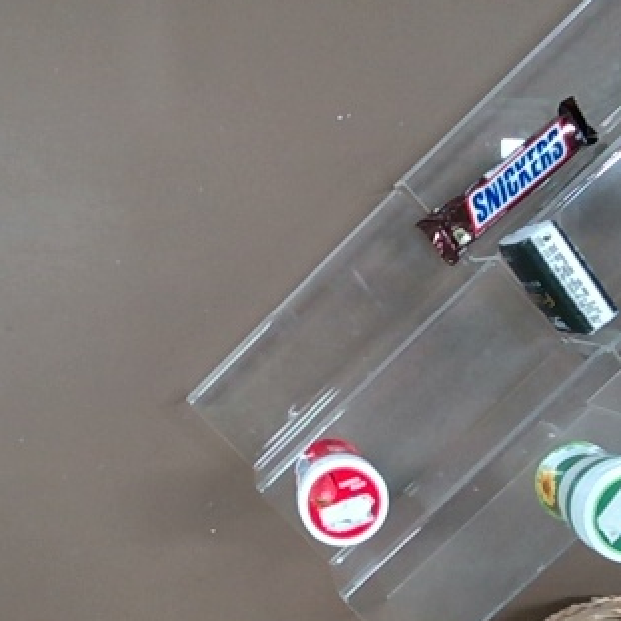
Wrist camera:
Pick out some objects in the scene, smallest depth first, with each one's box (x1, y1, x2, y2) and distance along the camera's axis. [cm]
1. chocolate bar: [499, 222, 617, 335], 42.9 cm
2. white red-labeled container: [296, 439, 389, 547], 43.0 cm
3. chocolate bar: [417, 98, 597, 264], 50.7 cm

